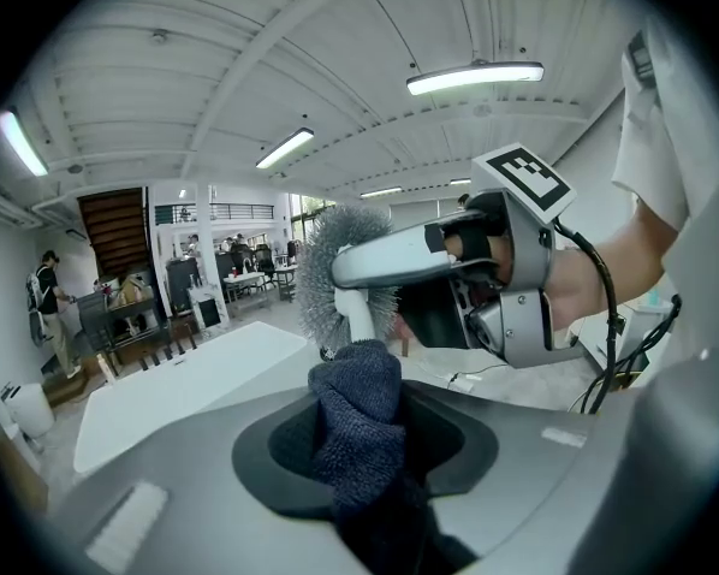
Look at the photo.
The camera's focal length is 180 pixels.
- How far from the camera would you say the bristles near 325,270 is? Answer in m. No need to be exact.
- approx. 0.13 m
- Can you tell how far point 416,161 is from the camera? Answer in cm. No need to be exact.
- approx. 345 cm
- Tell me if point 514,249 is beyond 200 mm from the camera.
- no
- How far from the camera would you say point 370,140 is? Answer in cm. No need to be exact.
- approx. 258 cm
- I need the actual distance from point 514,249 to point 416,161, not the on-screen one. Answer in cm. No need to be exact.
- approx. 452 cm
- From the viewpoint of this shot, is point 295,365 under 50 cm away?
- no
